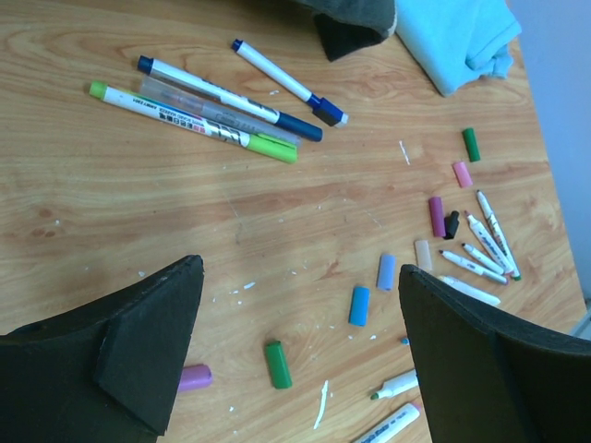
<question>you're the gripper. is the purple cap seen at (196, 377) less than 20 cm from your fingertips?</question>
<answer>yes</answer>
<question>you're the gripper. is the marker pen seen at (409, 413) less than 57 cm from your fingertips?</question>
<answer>yes</answer>
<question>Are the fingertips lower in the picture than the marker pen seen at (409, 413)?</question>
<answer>no</answer>
